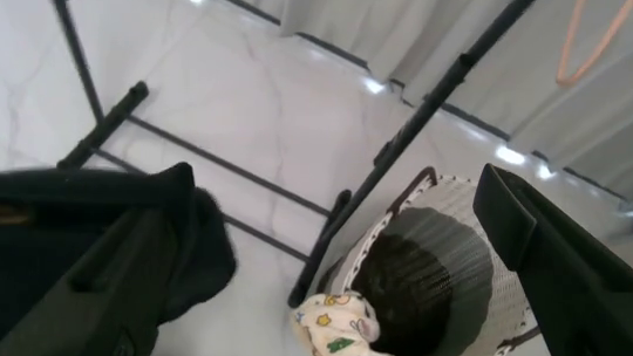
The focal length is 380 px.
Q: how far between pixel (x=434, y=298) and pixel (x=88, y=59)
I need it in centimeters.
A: That's roughly 126.9 centimeters.
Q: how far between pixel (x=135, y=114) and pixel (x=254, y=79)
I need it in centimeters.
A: That's roughly 42.0 centimeters.
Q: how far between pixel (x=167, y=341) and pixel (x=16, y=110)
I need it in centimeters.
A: That's roughly 76.9 centimeters.
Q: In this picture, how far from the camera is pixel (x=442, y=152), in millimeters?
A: Depth: 1461 millimeters.
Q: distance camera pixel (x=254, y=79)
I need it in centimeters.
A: 134.5 centimeters.
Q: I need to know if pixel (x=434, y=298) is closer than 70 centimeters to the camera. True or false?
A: False
